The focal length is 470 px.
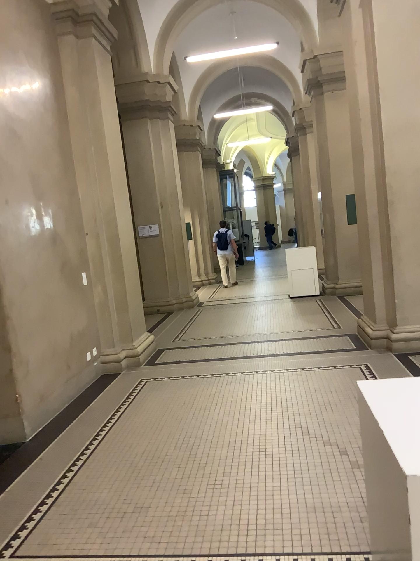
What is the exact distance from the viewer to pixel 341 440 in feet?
10.5

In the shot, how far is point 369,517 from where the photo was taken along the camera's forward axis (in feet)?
4.99

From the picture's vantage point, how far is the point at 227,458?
3152mm

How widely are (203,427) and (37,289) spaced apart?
6.44ft

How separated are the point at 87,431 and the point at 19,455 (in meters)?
0.54

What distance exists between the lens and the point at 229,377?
4.87 meters

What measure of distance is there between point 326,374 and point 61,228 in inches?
122

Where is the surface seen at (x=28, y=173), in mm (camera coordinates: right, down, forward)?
(-1666, -932, 4293)

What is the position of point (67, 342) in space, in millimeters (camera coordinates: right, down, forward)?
(-1460, 697, 4812)

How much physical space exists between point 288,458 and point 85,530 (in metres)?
1.32

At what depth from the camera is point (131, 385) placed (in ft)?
16.2

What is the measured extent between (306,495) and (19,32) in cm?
452

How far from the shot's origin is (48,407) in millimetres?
4305

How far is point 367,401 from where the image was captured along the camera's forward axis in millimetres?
1397

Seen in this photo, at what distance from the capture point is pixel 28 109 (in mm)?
4438

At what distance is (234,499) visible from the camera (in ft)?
8.74

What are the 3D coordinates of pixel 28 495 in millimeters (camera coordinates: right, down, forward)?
(-1146, 1399, 2953)
